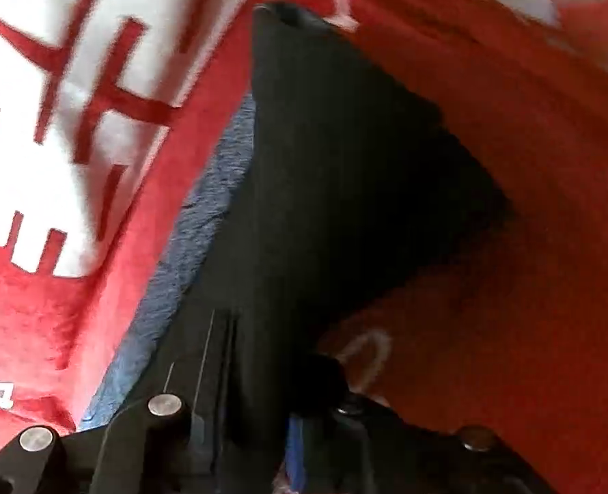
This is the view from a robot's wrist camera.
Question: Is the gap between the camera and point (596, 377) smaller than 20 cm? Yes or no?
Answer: yes

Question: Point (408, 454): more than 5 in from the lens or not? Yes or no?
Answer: no

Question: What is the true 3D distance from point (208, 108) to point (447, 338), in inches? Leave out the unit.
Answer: 9.4

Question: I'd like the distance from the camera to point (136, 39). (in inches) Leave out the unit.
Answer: 10.2

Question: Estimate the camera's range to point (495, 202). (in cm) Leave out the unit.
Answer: 12.8

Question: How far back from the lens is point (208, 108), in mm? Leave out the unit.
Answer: 295

